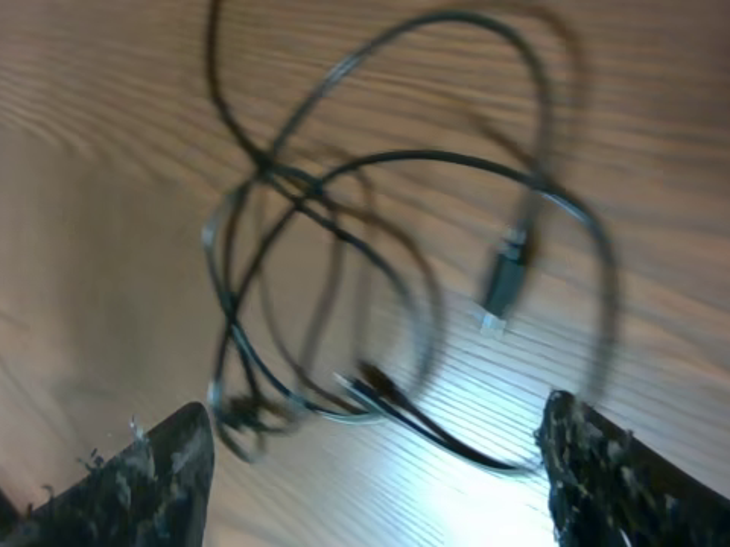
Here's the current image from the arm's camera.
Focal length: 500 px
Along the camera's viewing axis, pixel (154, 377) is 37.1 cm out.
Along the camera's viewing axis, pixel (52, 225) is 44.8 cm out.
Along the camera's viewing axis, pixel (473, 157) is 22.8 cm out.
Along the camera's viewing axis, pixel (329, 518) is 28.5 cm out.
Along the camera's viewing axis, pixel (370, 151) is 25.8 cm out.
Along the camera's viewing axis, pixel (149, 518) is 6.7 cm out.
